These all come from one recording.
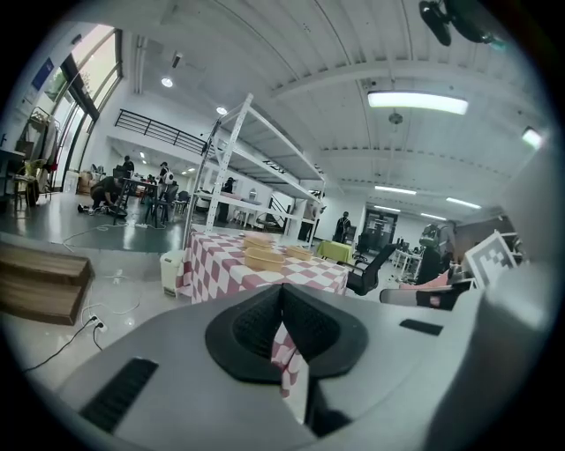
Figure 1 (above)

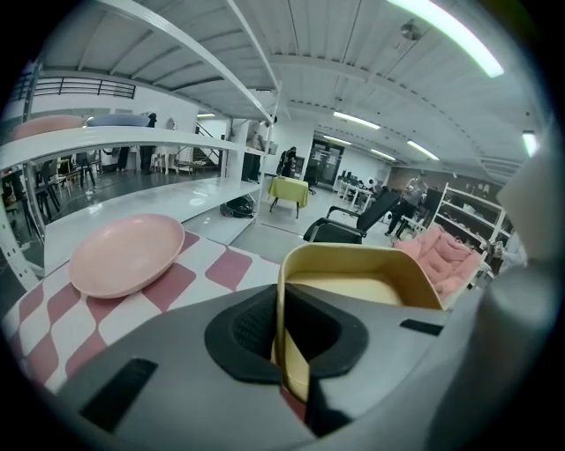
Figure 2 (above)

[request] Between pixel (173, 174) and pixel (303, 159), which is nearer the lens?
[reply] pixel (173, 174)
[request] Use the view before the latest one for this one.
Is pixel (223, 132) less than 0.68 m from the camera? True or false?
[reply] false
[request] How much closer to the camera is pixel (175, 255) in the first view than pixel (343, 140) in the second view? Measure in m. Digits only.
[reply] 3.61
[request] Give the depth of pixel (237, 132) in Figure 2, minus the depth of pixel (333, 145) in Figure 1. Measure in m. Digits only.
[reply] -1.30
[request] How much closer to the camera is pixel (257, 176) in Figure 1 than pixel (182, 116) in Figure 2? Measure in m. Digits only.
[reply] 0.54
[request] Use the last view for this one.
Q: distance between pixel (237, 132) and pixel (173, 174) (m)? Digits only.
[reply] 2.64
